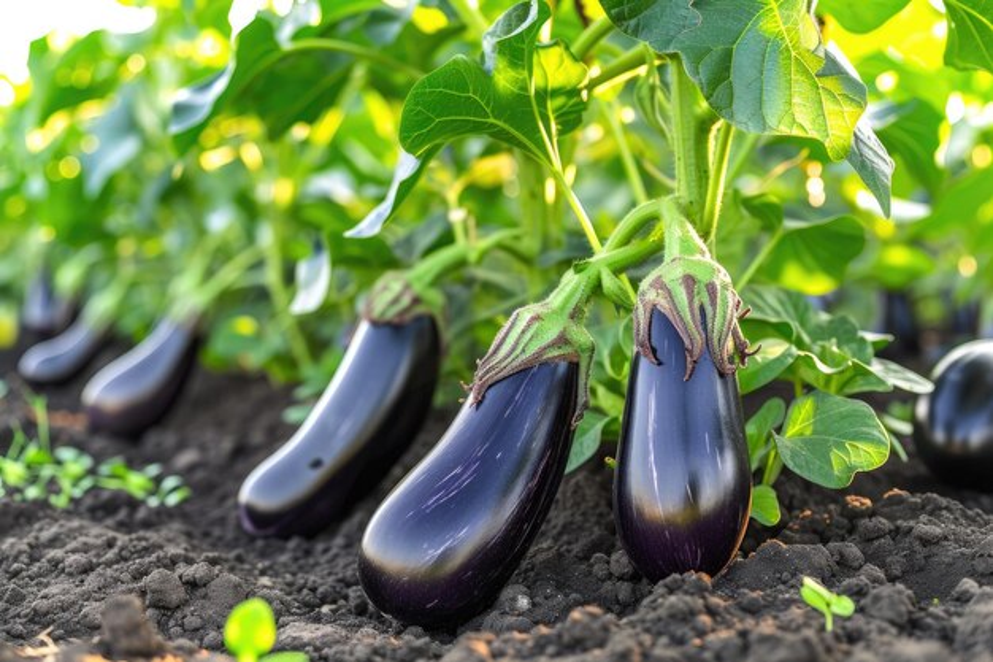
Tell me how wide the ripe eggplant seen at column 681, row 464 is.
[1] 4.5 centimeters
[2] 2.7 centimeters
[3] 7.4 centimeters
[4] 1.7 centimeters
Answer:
[3] 7.4 centimeters
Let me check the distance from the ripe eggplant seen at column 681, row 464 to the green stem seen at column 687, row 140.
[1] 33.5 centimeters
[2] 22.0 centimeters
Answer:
[2] 22.0 centimeters
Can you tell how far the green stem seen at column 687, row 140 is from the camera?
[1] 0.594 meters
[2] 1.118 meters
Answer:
[2] 1.118 meters
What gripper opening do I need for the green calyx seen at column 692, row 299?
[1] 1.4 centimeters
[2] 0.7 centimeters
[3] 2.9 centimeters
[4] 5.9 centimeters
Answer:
[4] 5.9 centimeters
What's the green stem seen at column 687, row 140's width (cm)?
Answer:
1.6 centimeters
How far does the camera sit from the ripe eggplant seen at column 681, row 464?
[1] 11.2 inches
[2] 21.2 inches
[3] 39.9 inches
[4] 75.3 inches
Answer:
[3] 39.9 inches
